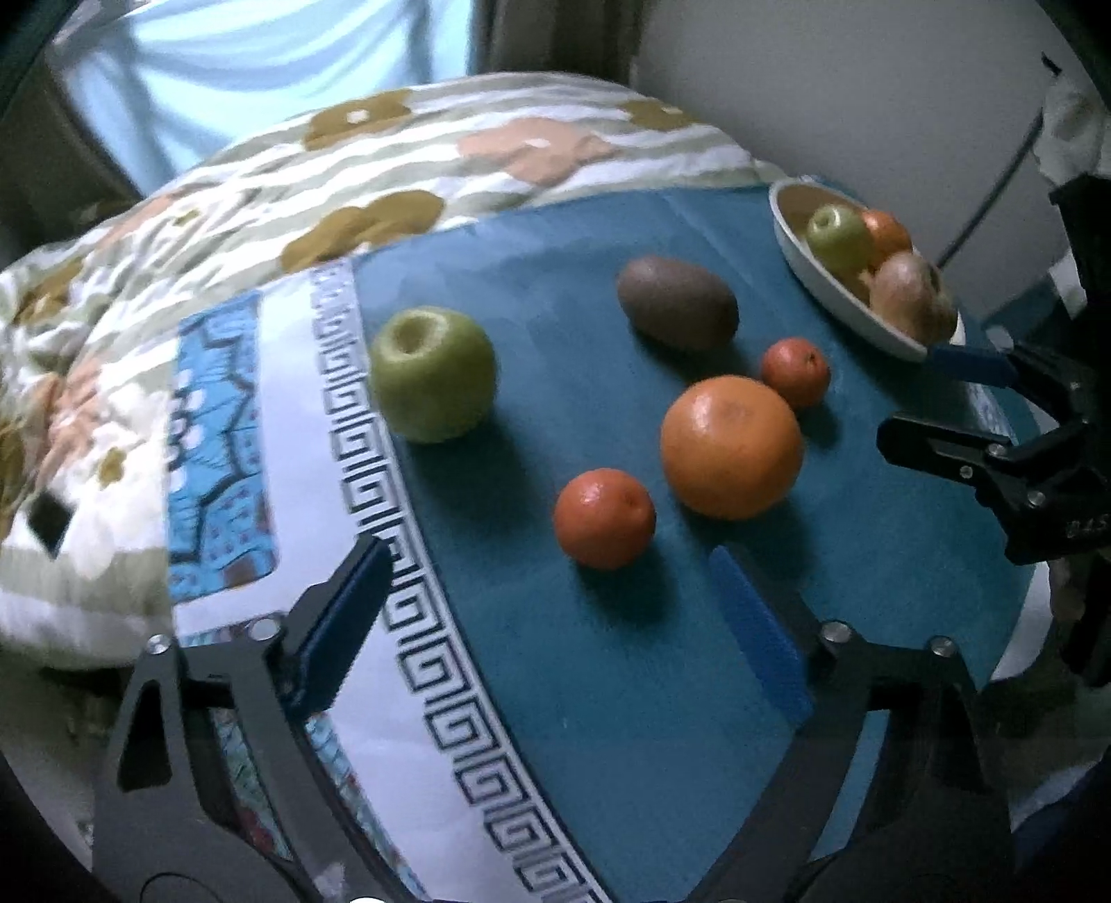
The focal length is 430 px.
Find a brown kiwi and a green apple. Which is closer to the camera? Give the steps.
Brown kiwi: at (678, 303), depth: about 18.7 cm
Green apple: at (432, 376), depth: about 14.3 cm
Compare the depths: 14.3 < 18.7
Closer: green apple
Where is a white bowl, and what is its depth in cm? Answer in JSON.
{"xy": [834, 292], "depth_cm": 21.1}
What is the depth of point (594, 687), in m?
0.133
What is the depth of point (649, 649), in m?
0.141
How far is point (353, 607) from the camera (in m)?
0.081
